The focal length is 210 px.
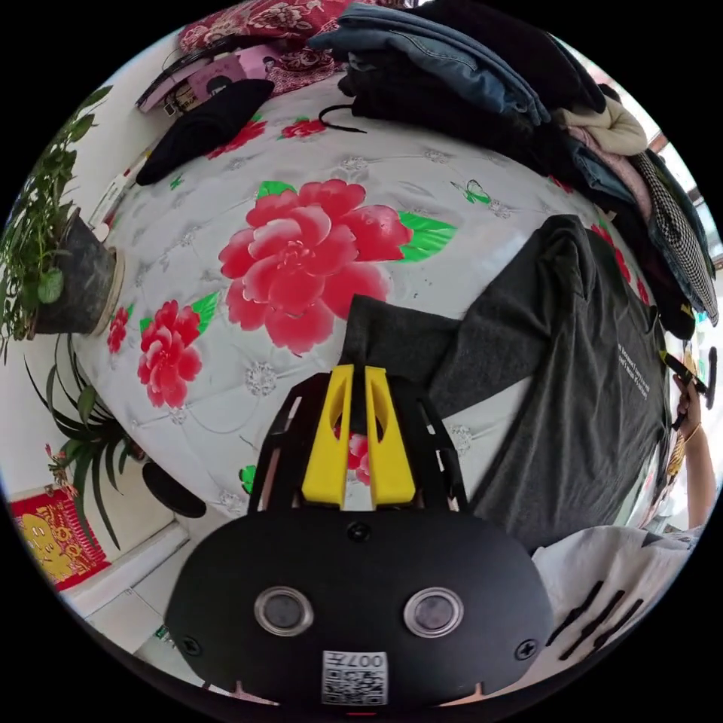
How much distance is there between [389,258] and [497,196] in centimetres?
20.9

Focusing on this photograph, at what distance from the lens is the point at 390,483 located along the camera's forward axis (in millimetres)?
63

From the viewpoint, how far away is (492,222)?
0.671 feet

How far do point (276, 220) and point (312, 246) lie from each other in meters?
0.07

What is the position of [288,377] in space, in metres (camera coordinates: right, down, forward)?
(-0.074, 0.011, 0.200)

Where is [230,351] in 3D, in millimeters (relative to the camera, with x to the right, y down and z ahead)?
(-144, -16, 204)

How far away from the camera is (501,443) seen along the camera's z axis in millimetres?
190

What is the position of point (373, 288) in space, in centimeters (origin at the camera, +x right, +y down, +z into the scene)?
(0.9, -7.7, 20.1)

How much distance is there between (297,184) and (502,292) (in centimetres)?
28.6

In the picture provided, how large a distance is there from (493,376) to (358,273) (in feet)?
0.57

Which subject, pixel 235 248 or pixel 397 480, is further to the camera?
pixel 235 248

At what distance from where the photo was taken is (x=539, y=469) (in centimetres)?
18.3

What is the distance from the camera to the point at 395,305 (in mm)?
200

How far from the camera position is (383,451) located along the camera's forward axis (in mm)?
74

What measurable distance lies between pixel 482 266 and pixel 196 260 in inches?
14.18

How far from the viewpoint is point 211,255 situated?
0.21 metres

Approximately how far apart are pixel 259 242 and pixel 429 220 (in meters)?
0.20

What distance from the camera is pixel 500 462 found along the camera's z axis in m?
0.18

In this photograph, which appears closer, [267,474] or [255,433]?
[267,474]

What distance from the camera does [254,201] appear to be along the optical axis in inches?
8.30
